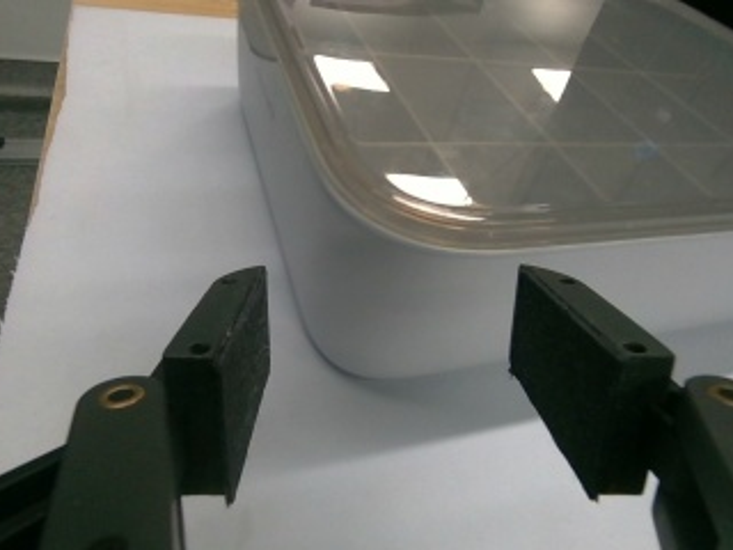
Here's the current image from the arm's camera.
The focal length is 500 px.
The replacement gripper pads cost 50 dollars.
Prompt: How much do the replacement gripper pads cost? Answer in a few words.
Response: 50 dollars

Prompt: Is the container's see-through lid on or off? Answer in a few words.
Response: The lid is on.

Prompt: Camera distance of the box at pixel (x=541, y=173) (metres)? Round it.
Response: ~0.21 meters

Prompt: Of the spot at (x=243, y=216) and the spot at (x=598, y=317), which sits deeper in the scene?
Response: the spot at (x=243, y=216)

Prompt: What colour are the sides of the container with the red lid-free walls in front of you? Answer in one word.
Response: White

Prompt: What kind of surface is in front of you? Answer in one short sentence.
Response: It is a flat surface covered with a smooth white sheet.

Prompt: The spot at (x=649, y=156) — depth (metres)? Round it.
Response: ~0.24 meters

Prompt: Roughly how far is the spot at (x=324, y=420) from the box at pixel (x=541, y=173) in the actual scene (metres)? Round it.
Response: ~0.13 meters

